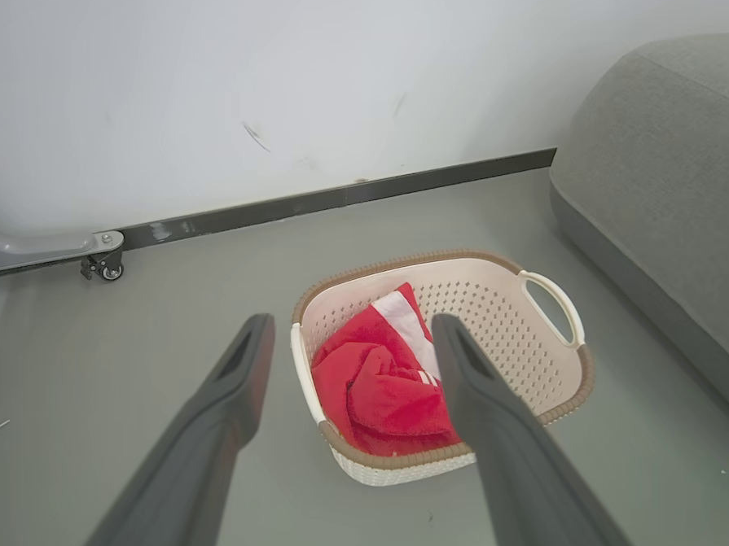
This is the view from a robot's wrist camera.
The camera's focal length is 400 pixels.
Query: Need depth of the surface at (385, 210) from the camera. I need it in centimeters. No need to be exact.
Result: 83
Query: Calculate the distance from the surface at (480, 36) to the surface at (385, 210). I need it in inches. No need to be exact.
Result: 14
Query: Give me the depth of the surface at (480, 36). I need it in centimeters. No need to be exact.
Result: 67
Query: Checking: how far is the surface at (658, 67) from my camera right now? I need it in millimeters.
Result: 499
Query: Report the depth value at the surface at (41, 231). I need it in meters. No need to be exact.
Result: 0.65
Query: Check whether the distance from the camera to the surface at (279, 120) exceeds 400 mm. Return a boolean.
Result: True
